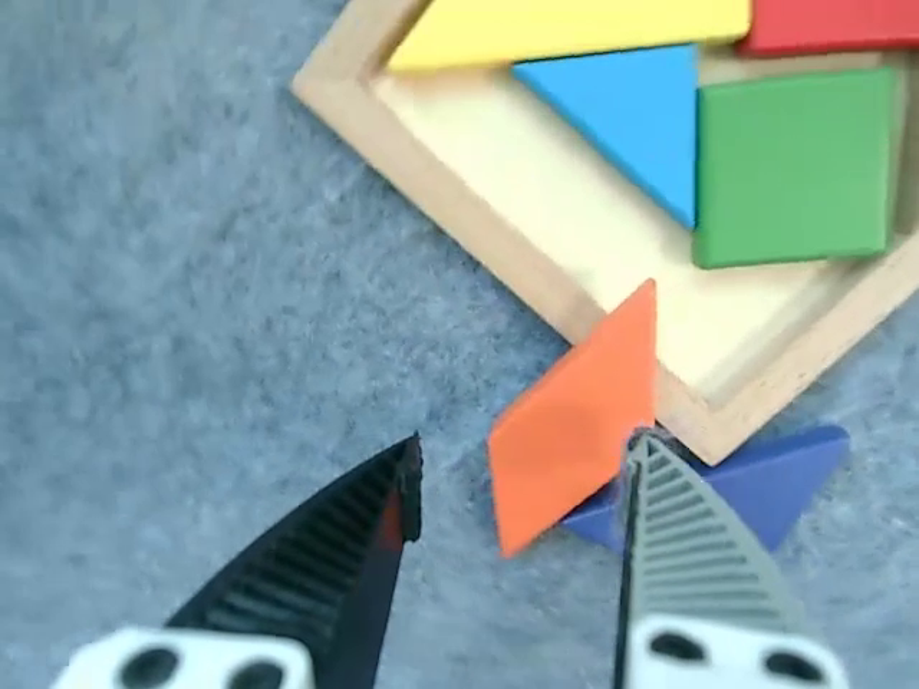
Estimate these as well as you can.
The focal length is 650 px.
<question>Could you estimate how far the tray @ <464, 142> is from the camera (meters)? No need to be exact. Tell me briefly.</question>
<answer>From the lens, the tray @ <464, 142> is about 0.14 meters away.</answer>
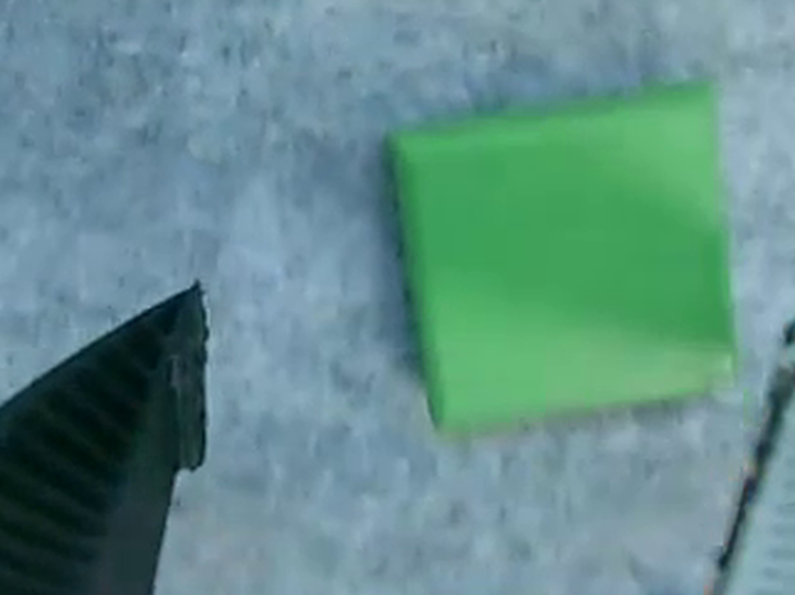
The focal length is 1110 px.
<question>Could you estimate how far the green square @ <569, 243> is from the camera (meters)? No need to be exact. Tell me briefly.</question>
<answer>From the lens, the green square @ <569, 243> is about 0.12 meters away.</answer>
